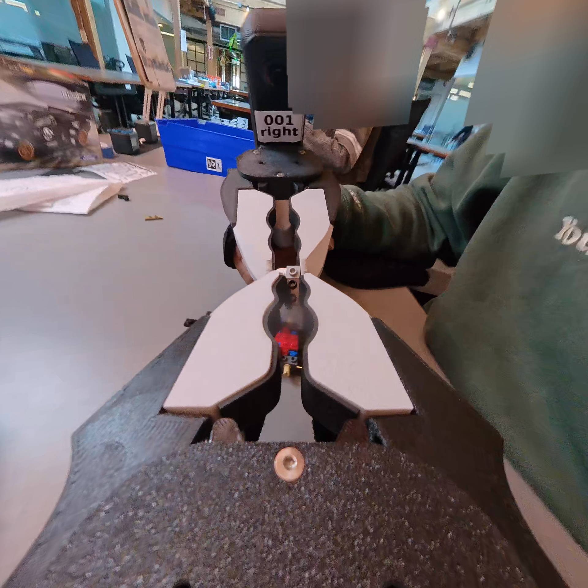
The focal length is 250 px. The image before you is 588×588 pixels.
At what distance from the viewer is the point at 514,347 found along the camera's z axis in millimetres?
195

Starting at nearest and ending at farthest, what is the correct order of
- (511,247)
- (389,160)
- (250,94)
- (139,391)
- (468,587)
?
(468,587) → (139,391) → (250,94) → (511,247) → (389,160)

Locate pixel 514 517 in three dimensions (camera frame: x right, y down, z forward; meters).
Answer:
(0.041, 0.042, 0.046)

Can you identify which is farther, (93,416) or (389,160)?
(389,160)

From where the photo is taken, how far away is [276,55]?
15.6 centimetres

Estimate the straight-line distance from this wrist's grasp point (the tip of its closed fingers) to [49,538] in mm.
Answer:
120

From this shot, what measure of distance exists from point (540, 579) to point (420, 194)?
15.39 inches

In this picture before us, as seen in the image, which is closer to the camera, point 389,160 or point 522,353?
point 522,353

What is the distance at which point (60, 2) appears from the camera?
12.836 feet

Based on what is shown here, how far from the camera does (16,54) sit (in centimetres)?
397.2

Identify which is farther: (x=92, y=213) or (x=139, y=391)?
(x=92, y=213)

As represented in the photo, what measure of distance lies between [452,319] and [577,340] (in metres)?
0.087

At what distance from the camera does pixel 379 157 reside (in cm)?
99.5

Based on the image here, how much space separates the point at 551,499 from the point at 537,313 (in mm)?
123

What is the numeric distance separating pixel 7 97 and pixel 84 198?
0.212 meters

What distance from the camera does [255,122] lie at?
0.660 ft

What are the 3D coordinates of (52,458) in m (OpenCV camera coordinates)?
(-0.138, 0.094, 0.141)

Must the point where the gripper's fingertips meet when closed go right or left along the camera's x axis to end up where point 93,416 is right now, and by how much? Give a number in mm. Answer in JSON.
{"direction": "left", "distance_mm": 126}

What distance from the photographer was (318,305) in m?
0.101

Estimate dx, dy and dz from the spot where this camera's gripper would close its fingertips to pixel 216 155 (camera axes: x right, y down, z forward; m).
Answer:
(-0.192, -0.338, 0.474)

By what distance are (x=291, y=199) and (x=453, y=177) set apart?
254 millimetres

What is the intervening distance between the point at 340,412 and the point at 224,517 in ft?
0.114

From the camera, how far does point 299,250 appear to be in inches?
6.43

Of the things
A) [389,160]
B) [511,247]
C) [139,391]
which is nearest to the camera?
[139,391]

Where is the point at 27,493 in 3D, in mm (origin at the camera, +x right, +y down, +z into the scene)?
(-139, 104, 128)

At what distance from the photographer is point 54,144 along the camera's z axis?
1.507ft

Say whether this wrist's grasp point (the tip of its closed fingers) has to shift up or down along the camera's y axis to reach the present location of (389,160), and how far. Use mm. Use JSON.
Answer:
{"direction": "up", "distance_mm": 530}
